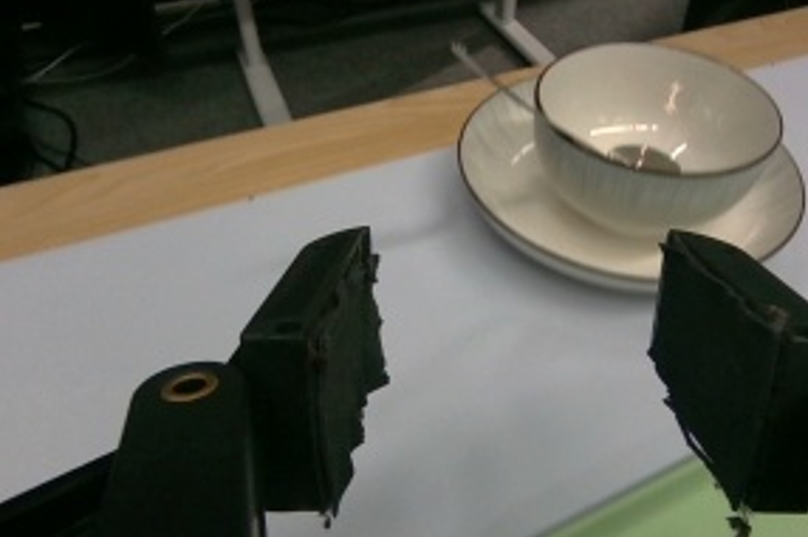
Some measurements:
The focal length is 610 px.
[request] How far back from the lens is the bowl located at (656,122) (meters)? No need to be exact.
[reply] 0.34 m
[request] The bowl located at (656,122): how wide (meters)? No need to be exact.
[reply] 0.11 m
